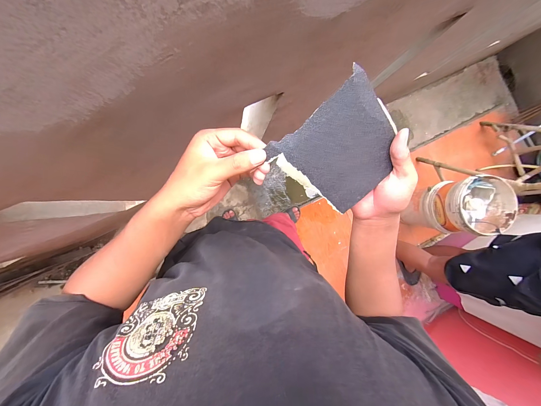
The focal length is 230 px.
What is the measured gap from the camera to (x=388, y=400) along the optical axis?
0.183 meters

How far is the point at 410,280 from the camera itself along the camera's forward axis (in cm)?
173.6

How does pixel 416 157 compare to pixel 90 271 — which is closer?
pixel 90 271

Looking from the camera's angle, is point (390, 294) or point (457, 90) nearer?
point (390, 294)

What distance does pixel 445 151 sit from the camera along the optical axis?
65.94 inches

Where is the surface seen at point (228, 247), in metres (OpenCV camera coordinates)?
(-0.066, 0.071, 0.365)

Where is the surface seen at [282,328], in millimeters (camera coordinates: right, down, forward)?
(11, 116, 216)

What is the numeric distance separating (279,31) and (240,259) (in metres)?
0.297

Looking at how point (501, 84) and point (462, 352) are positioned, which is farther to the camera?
point (501, 84)

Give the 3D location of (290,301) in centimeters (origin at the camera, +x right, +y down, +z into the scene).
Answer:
(2.2, 10.6, 24.9)

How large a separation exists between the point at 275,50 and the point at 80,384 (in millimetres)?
401

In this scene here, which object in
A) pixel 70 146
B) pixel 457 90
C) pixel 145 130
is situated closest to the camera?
pixel 70 146

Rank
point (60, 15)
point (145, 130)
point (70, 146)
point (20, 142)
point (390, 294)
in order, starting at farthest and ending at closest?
point (390, 294)
point (145, 130)
point (70, 146)
point (20, 142)
point (60, 15)

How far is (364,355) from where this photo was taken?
0.695 ft

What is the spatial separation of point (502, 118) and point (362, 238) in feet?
6.918

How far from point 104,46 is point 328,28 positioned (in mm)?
280

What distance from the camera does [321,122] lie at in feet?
0.775

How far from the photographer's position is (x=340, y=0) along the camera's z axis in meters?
0.275

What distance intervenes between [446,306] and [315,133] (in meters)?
2.034

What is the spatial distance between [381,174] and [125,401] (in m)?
0.327

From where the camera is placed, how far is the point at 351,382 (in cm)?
18.4

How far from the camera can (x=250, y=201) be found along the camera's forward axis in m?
1.513

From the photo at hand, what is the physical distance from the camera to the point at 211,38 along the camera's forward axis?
0.781ft
